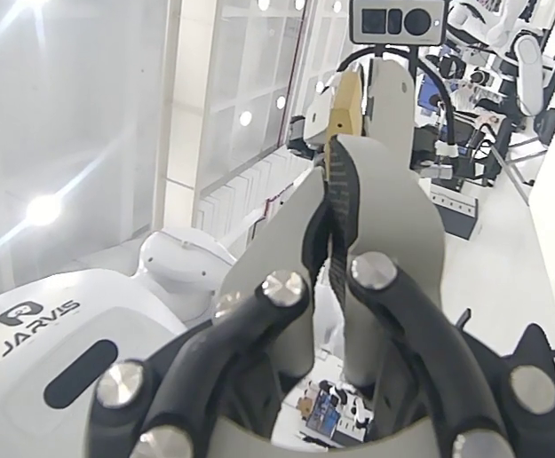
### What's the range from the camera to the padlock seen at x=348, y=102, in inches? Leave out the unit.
6.6

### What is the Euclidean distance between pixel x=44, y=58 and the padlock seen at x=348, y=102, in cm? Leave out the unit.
370.9

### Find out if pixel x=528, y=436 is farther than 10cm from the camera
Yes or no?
No

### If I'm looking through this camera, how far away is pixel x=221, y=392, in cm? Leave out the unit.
7.5

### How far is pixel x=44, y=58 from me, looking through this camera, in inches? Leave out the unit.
125.9

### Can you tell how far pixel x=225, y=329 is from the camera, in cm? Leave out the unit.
8.3

